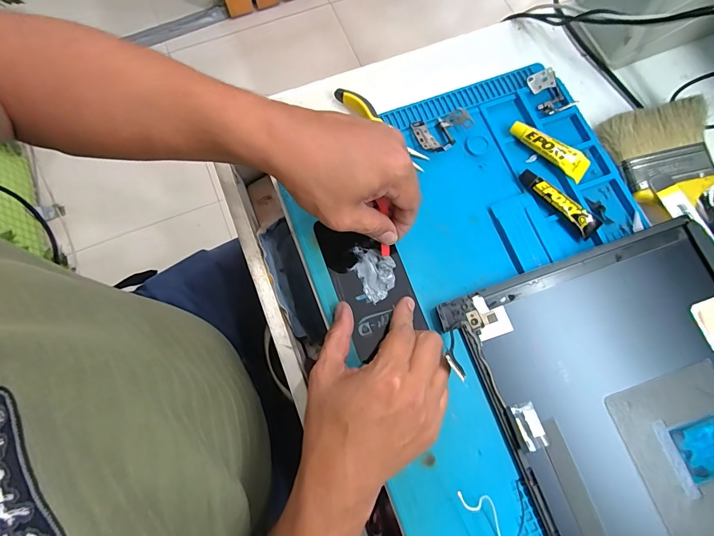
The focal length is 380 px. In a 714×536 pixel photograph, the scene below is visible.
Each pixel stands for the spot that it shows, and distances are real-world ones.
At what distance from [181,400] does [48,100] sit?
226mm

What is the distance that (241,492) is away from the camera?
0.975 ft

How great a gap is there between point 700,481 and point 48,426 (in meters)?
0.459

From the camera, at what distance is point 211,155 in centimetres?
29.4

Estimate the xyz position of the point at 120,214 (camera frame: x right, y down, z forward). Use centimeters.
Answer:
(-73.8, -16.6, 117.0)

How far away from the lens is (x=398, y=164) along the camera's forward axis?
0.268 metres

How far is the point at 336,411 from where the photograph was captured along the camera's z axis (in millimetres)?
264

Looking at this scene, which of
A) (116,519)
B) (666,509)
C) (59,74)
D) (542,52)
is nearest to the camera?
(116,519)

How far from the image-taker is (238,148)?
26.1 centimetres

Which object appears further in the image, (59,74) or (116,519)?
(59,74)

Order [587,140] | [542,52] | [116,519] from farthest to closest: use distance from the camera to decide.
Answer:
1. [542,52]
2. [587,140]
3. [116,519]

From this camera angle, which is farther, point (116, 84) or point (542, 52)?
point (542, 52)

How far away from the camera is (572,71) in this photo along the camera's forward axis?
16.72 inches

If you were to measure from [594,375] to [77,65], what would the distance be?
0.463 meters

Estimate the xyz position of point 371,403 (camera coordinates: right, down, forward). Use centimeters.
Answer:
(1.0, 9.4, 26.0)

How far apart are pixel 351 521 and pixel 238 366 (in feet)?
0.634

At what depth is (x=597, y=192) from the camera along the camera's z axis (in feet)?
1.246

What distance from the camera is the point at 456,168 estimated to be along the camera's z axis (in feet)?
1.253

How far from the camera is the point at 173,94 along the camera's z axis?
0.262 meters

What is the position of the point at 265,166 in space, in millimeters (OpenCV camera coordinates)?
(-65, -72, 268)

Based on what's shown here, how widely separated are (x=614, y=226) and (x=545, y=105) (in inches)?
5.75

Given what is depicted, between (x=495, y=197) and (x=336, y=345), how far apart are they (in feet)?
0.708

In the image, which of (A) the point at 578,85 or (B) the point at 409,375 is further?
(A) the point at 578,85
